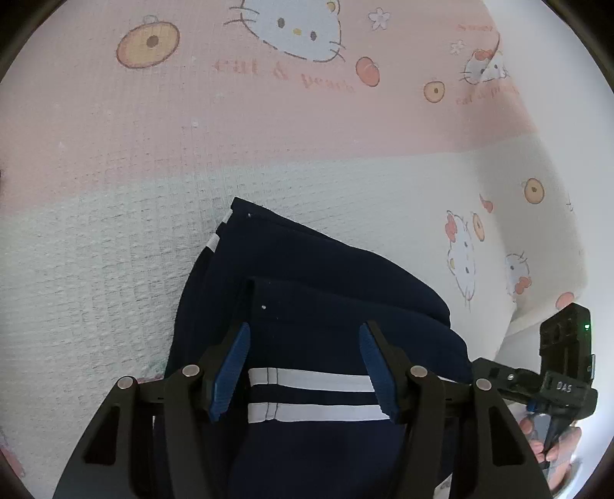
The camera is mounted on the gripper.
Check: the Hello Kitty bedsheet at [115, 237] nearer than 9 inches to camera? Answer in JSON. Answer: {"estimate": true}
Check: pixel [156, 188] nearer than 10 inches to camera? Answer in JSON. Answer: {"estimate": true}
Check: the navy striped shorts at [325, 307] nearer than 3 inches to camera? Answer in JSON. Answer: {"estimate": false}
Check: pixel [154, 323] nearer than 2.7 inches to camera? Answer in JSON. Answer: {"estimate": false}
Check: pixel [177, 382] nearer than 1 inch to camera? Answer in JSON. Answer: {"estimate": false}
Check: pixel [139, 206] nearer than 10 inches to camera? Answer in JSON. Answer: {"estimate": true}
